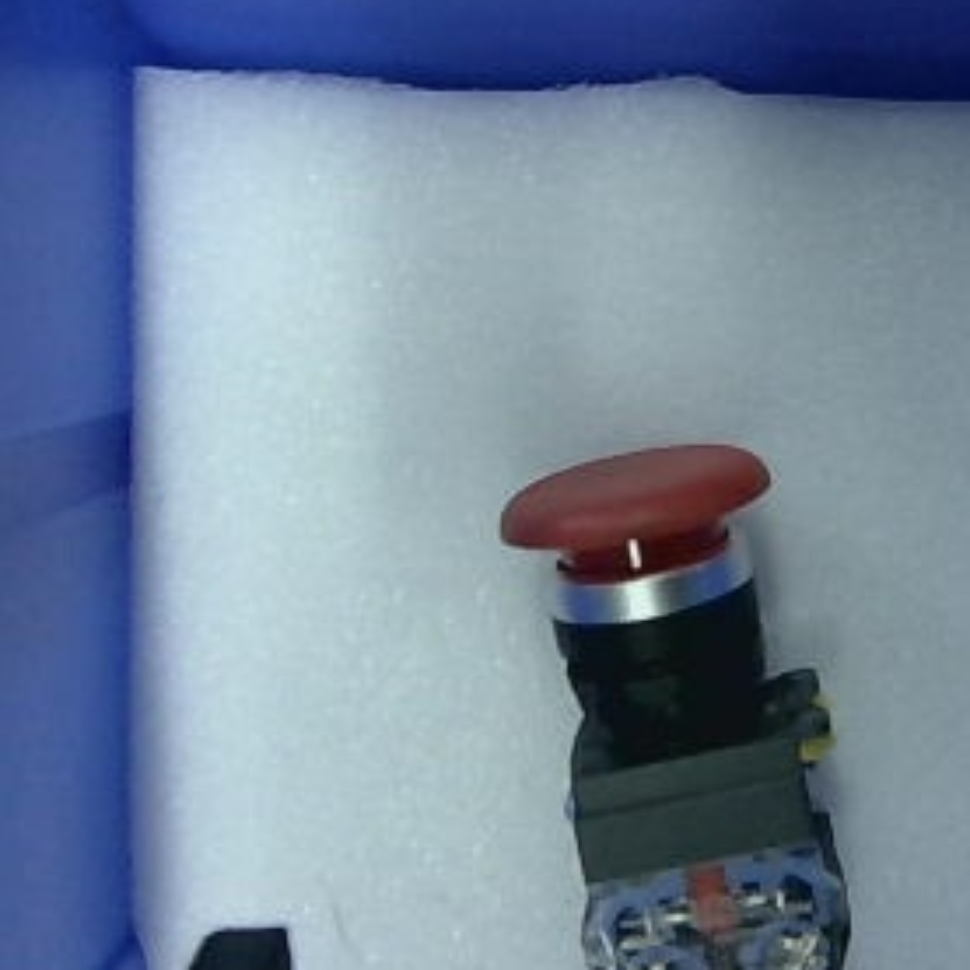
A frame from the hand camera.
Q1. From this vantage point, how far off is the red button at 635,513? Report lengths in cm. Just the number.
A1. 21.2

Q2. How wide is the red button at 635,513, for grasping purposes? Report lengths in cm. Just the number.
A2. 1.6

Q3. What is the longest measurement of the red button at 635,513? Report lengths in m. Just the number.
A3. 0.035

